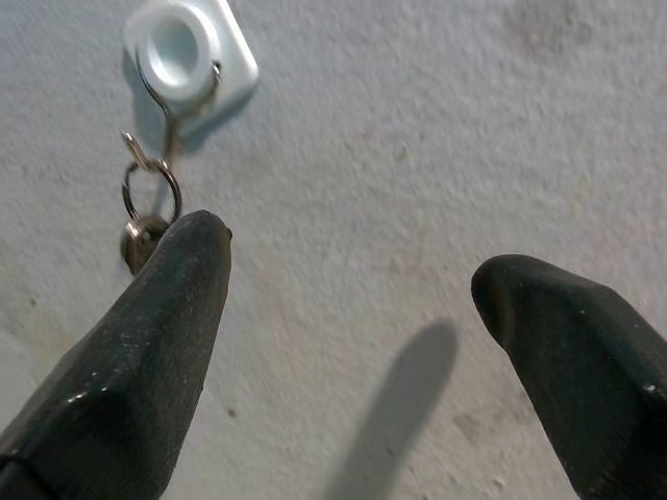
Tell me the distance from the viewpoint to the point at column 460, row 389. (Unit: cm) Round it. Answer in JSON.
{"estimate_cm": 14}
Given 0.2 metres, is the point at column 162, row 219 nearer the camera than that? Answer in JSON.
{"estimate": true}
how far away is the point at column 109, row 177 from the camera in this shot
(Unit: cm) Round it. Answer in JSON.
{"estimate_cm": 17}
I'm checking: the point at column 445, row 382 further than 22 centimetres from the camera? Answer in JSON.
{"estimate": false}
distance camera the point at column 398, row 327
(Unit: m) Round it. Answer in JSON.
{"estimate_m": 0.14}
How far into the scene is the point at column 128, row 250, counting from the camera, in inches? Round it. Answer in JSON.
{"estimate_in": 6}
